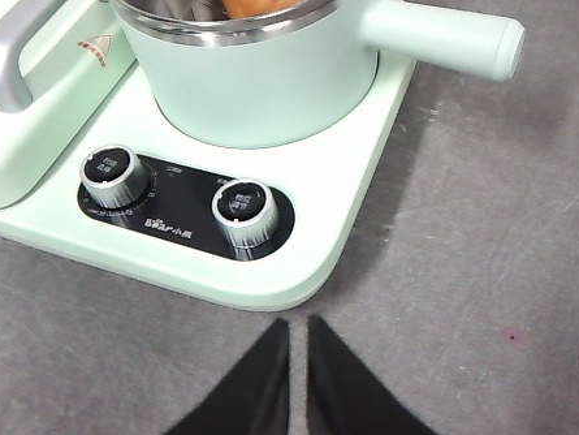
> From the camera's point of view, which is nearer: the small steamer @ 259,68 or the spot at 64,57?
small steamer @ 259,68
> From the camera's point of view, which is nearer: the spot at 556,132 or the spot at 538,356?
spot at 538,356
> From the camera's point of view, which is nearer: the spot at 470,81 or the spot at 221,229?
spot at 221,229
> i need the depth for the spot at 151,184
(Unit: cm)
34.6
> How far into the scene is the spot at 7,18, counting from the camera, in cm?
34.2
